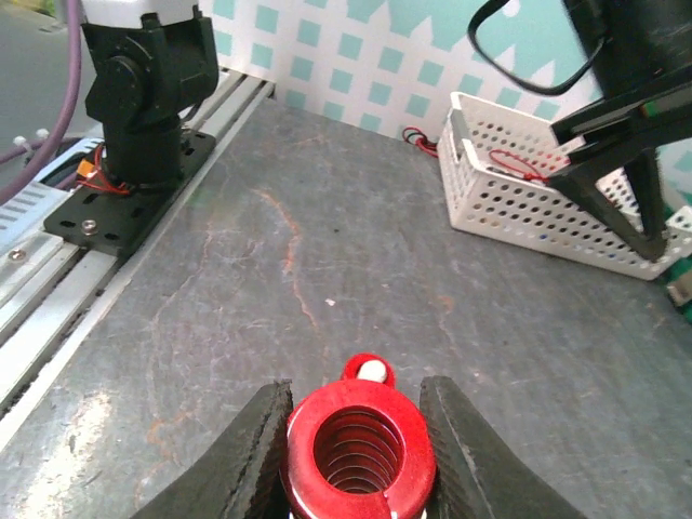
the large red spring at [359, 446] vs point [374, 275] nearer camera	large red spring at [359, 446]
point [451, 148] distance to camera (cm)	51.8
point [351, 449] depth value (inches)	3.7
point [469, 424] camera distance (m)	0.067
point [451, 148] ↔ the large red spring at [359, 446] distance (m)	0.478
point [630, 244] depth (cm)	24.6
